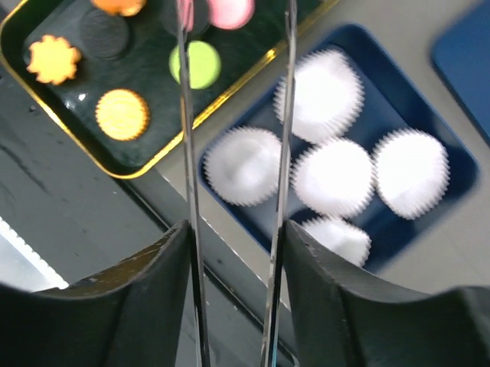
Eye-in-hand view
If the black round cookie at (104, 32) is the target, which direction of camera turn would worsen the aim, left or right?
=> right
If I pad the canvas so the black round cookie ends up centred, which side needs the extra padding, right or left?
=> left
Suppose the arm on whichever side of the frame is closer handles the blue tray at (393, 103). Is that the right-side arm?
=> yes
